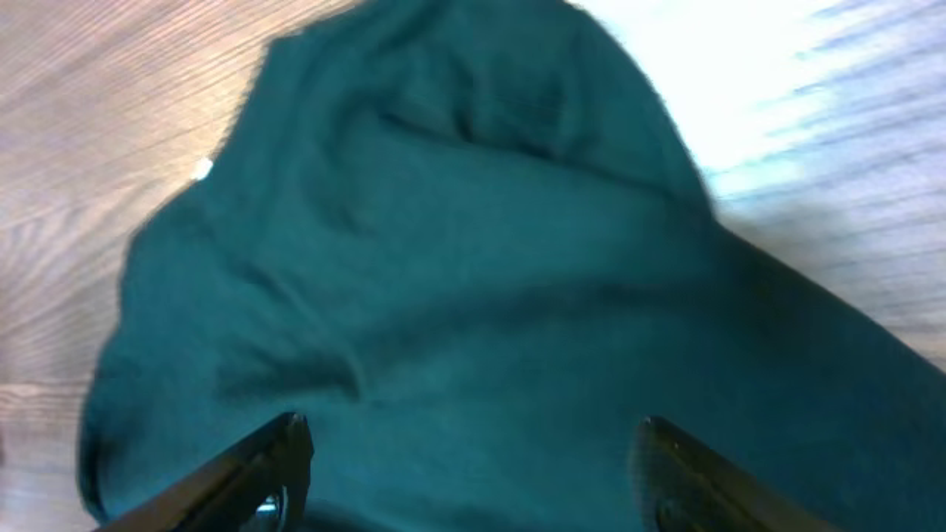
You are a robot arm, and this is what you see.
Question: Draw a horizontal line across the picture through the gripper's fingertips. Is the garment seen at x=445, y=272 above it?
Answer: yes

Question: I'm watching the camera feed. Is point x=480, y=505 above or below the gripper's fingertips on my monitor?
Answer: below

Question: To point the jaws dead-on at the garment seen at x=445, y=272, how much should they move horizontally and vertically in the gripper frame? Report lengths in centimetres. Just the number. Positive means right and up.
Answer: [-1.1, -2.1]

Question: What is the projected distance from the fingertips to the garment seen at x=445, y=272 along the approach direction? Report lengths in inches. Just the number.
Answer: 4.7

